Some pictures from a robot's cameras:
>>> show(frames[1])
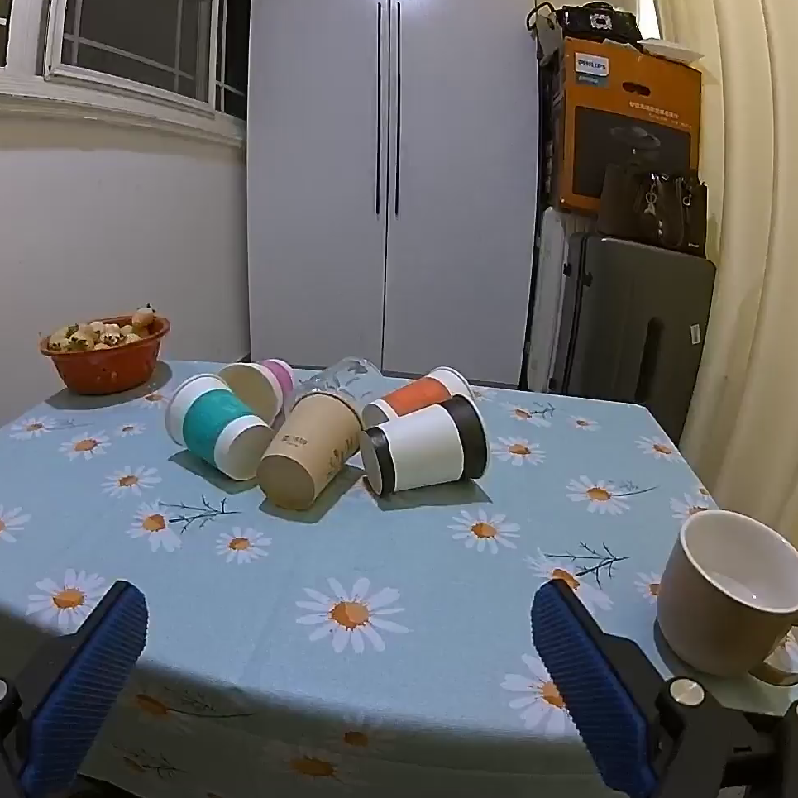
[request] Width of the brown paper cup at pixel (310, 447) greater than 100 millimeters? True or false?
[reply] false
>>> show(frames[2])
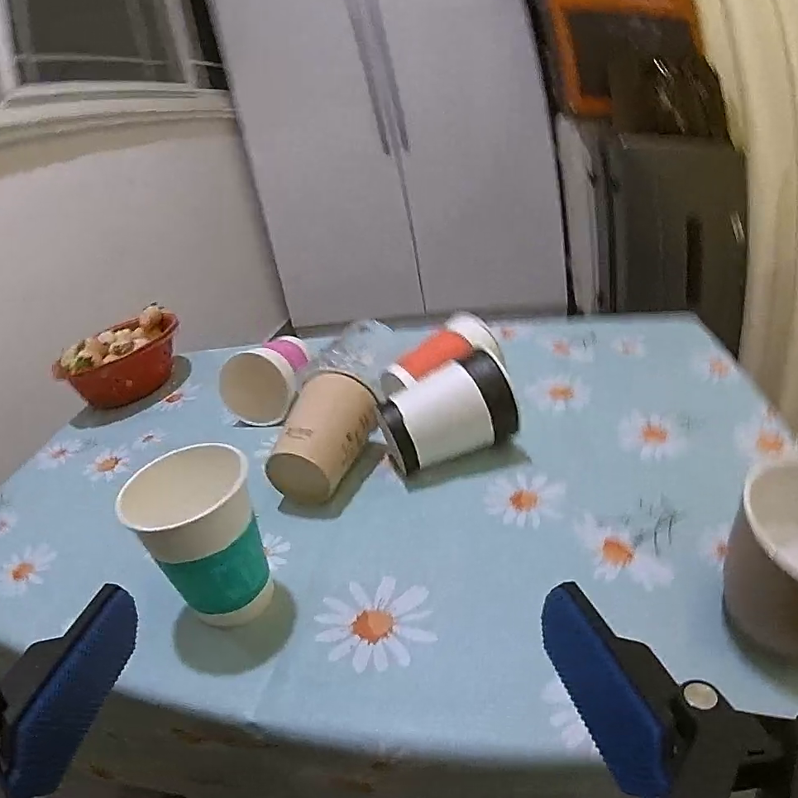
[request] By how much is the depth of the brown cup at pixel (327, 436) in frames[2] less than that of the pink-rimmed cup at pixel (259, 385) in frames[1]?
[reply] 141 millimeters
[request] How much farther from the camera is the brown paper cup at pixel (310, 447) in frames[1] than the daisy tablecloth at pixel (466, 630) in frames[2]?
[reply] 133 millimeters
